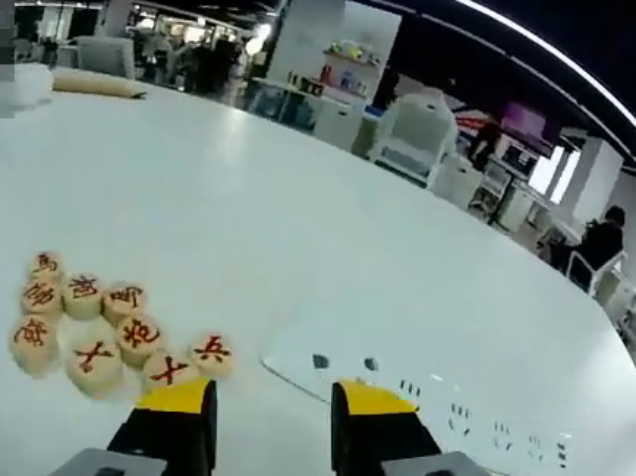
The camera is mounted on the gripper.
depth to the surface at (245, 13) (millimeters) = 3816
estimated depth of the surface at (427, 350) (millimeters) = 214
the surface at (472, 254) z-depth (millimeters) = 435
